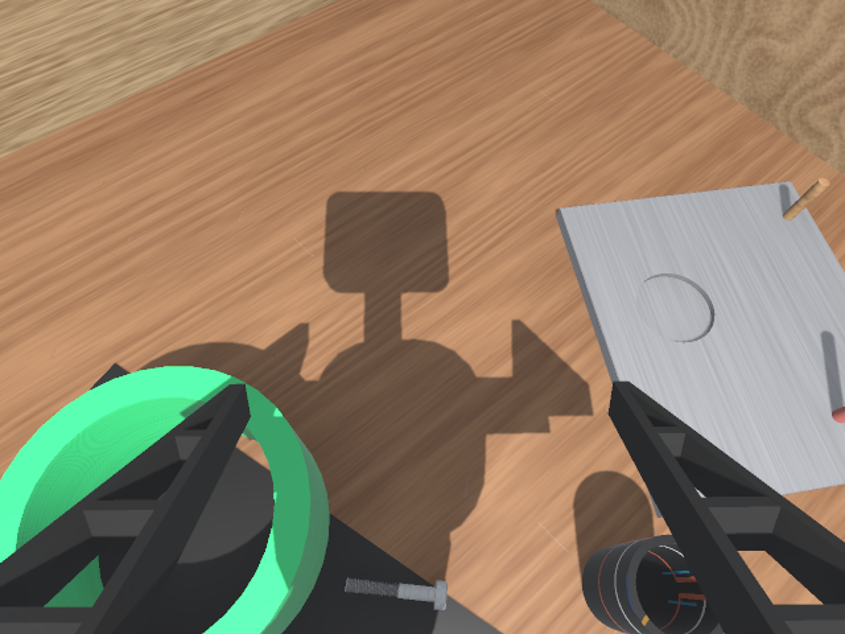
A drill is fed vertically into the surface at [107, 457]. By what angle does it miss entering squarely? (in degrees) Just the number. 90
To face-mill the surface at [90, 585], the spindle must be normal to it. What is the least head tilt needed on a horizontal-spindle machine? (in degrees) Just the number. 0
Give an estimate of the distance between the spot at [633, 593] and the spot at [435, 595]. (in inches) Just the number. 2.7
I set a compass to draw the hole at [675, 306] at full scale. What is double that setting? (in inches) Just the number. 1.4
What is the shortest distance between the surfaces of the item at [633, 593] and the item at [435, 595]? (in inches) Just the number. 2.0
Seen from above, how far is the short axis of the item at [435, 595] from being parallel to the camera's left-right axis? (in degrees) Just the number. 88
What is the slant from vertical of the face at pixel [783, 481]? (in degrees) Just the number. 90
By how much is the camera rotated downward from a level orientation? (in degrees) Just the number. 64
